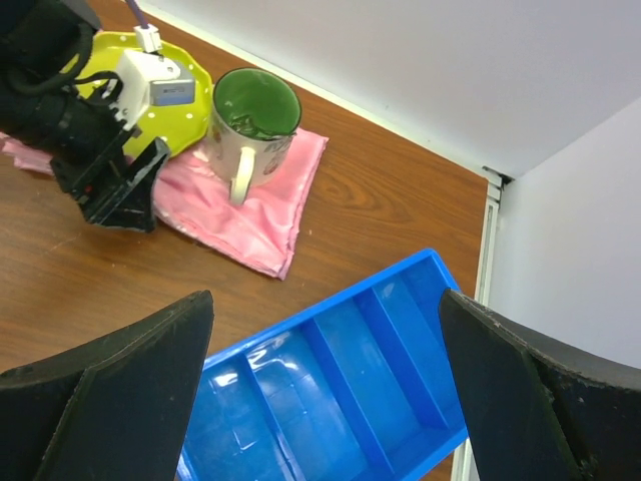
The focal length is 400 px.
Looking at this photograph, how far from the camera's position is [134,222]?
41.2 cm

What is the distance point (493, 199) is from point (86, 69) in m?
0.646

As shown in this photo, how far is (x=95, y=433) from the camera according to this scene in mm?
74

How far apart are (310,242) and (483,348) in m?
0.430

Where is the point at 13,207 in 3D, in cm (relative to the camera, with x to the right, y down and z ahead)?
(-34.7, -4.3, 42.8)

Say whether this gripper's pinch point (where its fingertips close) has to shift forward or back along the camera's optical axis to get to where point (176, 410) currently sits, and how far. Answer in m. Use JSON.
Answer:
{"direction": "back", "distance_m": 0.036}

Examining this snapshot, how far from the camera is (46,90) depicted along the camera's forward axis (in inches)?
11.73

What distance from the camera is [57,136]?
32.3 cm

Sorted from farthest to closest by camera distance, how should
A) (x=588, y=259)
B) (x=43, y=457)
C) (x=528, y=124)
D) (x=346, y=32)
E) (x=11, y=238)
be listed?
1. (x=528, y=124)
2. (x=346, y=32)
3. (x=588, y=259)
4. (x=11, y=238)
5. (x=43, y=457)

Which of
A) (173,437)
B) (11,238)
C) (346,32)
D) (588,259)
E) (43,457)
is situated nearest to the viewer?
(43,457)

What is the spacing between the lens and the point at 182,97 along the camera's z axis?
36.0 cm

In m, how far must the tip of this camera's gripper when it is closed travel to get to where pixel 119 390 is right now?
0.080

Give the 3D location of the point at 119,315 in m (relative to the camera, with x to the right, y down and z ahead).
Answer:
(-0.227, 0.074, 0.425)

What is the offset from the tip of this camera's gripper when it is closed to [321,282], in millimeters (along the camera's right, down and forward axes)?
(-8, 28, 366)

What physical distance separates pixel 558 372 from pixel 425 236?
534 mm

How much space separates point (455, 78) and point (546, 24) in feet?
0.426

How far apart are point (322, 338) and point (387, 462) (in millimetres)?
142

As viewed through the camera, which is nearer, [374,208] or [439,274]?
[439,274]

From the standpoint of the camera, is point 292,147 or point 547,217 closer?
point 292,147

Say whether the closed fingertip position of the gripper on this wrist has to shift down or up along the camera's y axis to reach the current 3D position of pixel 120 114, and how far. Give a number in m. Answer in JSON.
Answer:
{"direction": "up", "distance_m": 0.137}

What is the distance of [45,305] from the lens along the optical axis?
40.6 cm

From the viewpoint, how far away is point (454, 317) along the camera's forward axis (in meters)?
0.131

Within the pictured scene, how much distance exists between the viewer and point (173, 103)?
0.358 meters

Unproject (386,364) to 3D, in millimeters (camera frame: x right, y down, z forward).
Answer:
(73, 148, 497)

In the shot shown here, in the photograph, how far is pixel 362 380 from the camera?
1.576 ft

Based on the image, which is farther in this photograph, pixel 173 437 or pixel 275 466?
pixel 275 466

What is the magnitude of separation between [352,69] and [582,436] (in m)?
0.627
